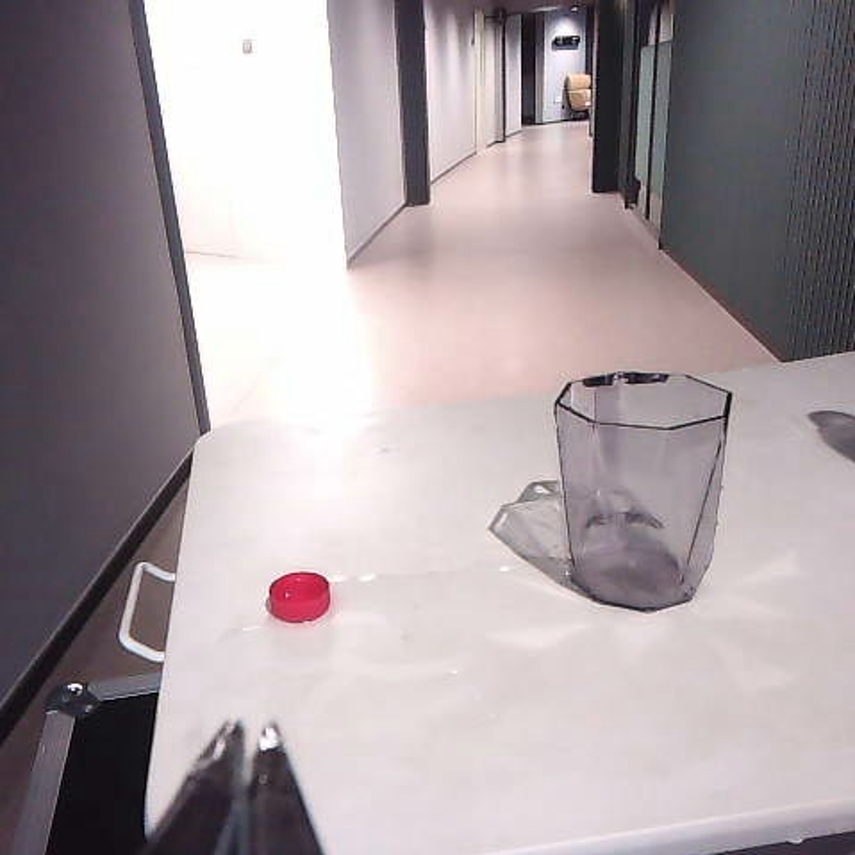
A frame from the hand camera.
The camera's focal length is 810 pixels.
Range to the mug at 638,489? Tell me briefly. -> From where the picture was taken, the mug at 638,489 is about 0.387 m away.
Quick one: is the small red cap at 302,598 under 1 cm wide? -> No.
